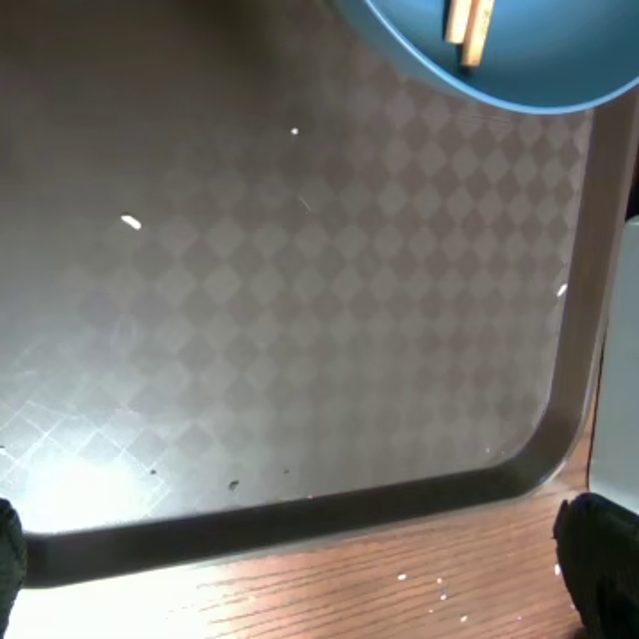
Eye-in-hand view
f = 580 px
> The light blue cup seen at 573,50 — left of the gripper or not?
no
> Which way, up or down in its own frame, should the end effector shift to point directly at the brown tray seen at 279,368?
down
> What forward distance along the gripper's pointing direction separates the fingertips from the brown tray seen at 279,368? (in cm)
13.0 cm
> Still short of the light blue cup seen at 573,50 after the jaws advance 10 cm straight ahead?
yes
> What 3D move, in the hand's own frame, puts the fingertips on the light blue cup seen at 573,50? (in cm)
right by 11.6 cm, up by 6.8 cm and forward by 18.5 cm
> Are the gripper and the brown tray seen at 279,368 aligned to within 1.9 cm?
no
